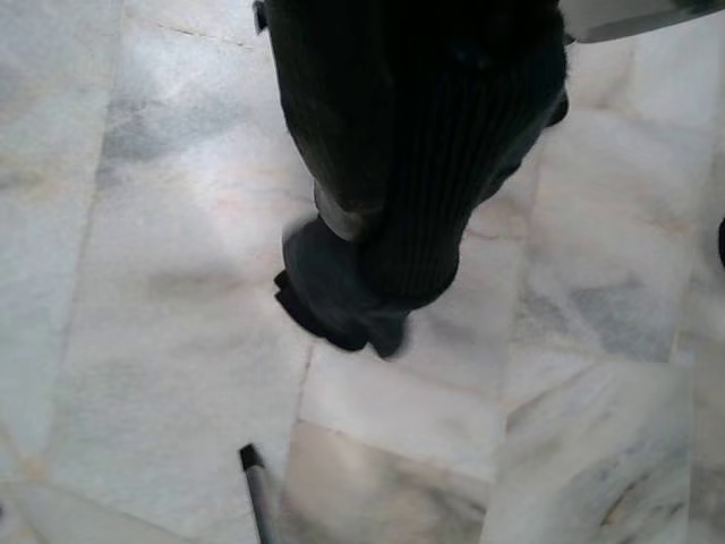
In this picture, how far from the camera is the spot at (454, 436)? Give it in inches. Round it. Tell me briefly. 25 inches.
Give an estimate of the distance between the spot at (593, 218) and the spot at (492, 323). Give it in inches. Round it. Tell me briefly. I get 8 inches.
What is the depth value of the spot at (593, 218)? Give it in inches. Round it. Tell me briefly. About 25 inches.
I want to know how far the spot at (454, 436) is from the spot at (158, 235). Give it in inches. Round it. Tell me briefly. ~19 inches
What's the length of the vector from the spot at (455, 302) to the spot at (582, 84)? Give it in inches. Round it. Tell me briefly. 13 inches
Let me know whether the spot at (492, 323) is farther from the camera than 60 inches. (yes/no) No
Give me the range from the camera to the spot at (697, 249). Give it in inches. Round it. Tell me briefly. Looks like 25 inches.
